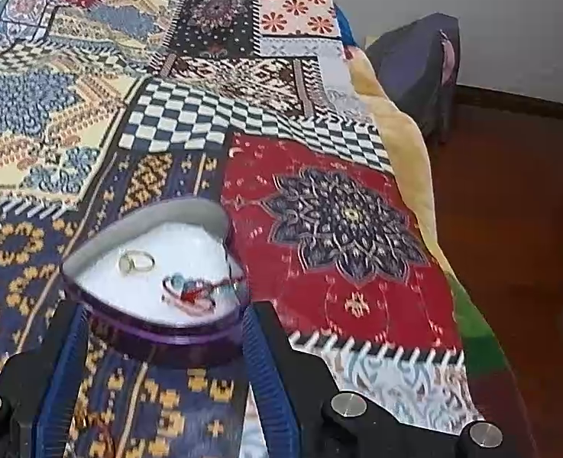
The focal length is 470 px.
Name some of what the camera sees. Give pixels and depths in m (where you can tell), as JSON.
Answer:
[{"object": "gold ring", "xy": [137, 261]}, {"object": "purple heart-shaped box", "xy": [166, 289], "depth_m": 0.238}]

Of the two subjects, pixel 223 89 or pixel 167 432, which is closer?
pixel 167 432

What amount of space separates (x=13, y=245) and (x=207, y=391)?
0.168 m

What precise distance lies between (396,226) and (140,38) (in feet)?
1.737

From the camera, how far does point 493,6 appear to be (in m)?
1.453

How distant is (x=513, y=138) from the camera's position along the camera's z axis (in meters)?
1.673

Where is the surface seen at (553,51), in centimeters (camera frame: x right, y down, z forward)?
(116.0, -66.7, 160.3)

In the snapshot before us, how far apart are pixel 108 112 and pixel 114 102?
1.4 centimetres

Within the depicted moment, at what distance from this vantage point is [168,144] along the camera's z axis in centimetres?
36.6

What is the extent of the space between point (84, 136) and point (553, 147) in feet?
6.140

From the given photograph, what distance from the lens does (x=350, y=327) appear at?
0.255 metres

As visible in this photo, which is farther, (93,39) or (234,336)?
(93,39)

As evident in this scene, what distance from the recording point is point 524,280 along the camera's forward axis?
1.195 meters

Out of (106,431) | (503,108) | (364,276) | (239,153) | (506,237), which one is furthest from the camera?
(503,108)

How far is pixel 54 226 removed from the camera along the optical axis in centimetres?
29.4

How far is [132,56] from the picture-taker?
1.944ft

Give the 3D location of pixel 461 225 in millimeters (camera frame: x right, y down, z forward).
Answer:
(528, -2, 1301)

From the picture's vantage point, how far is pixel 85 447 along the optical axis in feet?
0.611
